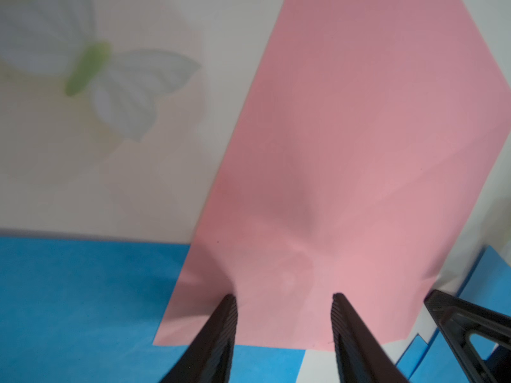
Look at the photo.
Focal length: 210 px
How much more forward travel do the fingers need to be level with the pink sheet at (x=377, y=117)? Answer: 4.6 centimetres along the approach axis.
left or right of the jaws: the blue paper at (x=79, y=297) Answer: From what I can see, left.
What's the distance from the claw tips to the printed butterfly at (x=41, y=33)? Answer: Close to 11.4 centimetres.
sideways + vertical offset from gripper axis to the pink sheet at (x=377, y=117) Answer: Go 4.4 centimetres right and 6.8 centimetres up.
